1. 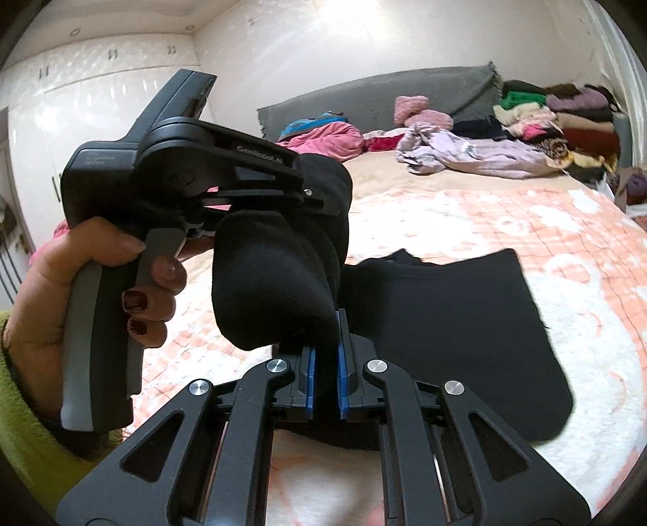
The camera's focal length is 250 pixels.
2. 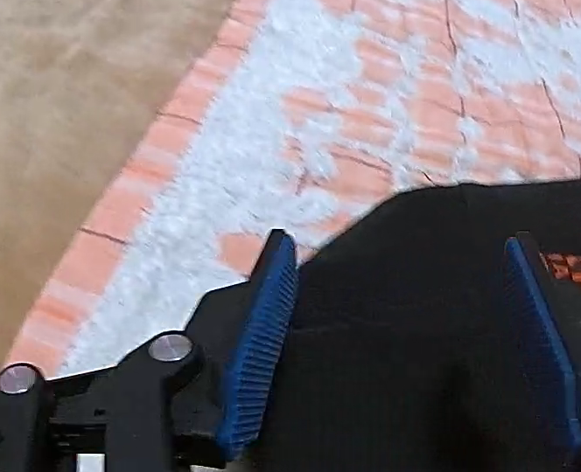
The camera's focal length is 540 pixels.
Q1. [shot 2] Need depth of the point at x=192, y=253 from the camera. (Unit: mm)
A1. About 216 millimeters

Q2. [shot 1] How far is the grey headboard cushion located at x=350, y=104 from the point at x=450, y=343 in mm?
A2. About 2050 millimeters

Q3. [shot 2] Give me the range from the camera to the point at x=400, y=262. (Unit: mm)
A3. About 208 millimeters

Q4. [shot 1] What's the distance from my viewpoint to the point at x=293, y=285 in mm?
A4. About 96 millimeters

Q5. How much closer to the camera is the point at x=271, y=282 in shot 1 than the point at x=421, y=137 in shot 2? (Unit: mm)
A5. 190 millimeters

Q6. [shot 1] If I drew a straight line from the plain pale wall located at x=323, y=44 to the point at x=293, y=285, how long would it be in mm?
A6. About 2511 millimeters

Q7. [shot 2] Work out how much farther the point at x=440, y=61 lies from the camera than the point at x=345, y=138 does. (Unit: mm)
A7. About 69 millimeters

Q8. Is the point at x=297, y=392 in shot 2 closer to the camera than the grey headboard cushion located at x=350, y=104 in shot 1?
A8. Yes

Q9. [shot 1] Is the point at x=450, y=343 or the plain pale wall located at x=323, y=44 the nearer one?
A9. The point at x=450, y=343

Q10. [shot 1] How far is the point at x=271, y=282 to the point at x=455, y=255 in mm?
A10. About 308 millimeters

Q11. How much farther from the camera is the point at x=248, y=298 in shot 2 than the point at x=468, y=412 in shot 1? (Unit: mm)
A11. 49 millimeters

